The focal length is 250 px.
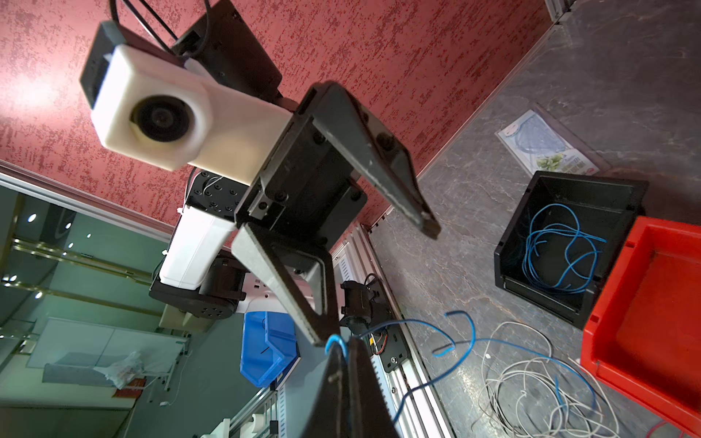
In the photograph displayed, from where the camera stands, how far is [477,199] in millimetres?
533

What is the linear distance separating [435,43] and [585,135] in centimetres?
35.8

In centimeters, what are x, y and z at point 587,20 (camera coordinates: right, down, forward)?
(50.4, -37.6, 51.1)

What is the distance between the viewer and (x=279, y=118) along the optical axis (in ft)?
0.513

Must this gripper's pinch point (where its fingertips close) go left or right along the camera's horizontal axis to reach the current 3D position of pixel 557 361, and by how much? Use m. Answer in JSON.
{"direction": "right", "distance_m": 0.292}

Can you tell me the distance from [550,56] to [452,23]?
22.2cm

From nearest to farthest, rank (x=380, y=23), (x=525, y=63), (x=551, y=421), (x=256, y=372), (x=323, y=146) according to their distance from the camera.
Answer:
(x=323, y=146) → (x=551, y=421) → (x=380, y=23) → (x=525, y=63) → (x=256, y=372)

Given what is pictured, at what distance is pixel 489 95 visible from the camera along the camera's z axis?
0.688 m

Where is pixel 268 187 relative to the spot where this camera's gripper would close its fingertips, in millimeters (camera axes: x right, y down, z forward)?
(-45, -65, 47)

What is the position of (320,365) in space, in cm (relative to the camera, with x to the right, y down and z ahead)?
(-7.2, 39.6, 68.9)

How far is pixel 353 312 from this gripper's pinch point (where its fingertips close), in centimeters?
41.7

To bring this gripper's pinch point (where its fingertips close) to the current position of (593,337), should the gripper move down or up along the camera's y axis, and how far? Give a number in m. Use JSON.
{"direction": "down", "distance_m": 0.077}

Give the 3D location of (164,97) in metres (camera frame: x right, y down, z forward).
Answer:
(-0.075, -0.045, 0.102)

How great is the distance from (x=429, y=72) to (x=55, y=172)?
2.898 feet

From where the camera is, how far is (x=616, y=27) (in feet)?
1.511

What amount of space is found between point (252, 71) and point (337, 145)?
0.365 ft

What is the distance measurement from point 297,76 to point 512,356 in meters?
0.637

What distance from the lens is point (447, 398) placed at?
0.426 metres

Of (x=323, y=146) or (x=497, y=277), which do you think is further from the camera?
(x=497, y=277)

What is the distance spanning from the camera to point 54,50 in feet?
1.424

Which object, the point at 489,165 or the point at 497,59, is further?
the point at 497,59

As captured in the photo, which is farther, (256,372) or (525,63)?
(256,372)

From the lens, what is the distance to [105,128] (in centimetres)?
9.5

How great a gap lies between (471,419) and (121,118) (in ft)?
1.745

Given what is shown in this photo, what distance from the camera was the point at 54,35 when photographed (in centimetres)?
42.5

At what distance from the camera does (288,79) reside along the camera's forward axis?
548 millimetres

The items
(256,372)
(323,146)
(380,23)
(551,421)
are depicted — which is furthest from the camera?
(256,372)
